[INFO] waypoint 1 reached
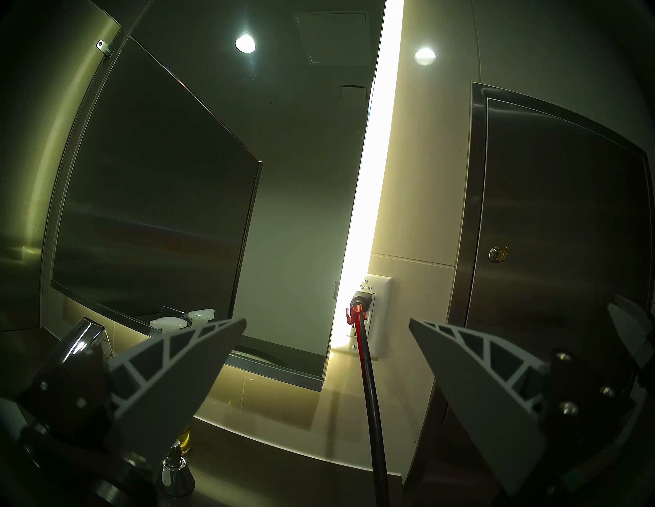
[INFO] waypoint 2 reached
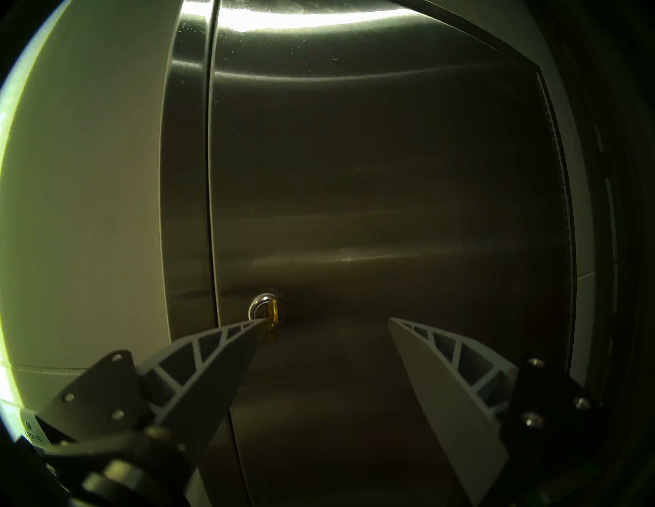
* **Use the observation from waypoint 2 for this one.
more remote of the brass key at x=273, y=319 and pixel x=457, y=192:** Pixel x=457, y=192
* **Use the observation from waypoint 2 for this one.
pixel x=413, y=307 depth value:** 17 cm
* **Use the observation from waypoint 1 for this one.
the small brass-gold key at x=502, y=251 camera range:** 33 cm
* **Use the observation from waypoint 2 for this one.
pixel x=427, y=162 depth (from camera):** 18 cm
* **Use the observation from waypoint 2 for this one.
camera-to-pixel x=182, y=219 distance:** 13 cm
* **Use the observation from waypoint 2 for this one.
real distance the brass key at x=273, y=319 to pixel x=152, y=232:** 8 cm
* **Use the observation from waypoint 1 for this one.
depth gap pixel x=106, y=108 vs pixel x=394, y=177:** 9 cm
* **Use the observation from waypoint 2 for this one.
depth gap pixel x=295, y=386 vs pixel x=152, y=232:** 2 cm
